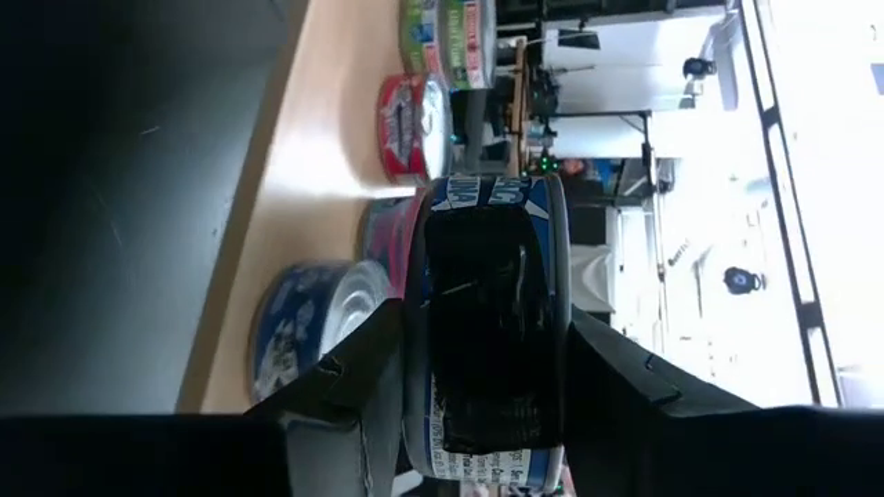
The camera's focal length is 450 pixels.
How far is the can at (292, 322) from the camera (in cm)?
18.9
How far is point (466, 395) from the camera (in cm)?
9.1
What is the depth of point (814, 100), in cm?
252.3
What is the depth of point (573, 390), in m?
0.083
